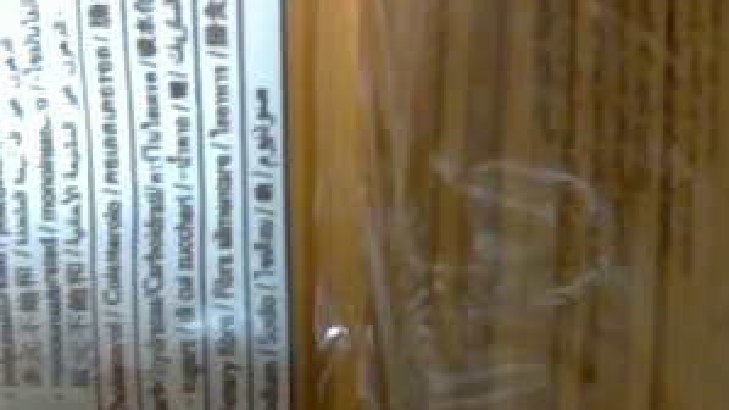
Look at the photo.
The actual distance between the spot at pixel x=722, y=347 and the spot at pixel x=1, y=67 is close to 6.5 cm.
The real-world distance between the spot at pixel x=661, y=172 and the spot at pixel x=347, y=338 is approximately 2.9 cm.
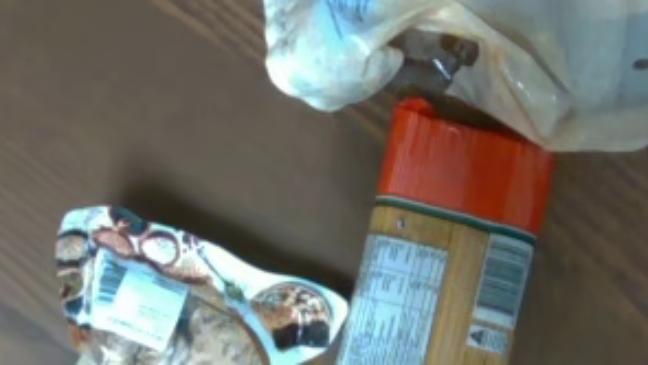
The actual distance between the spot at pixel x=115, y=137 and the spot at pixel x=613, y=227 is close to 28.2 cm.
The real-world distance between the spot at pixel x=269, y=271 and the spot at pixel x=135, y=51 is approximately 15.1 cm.
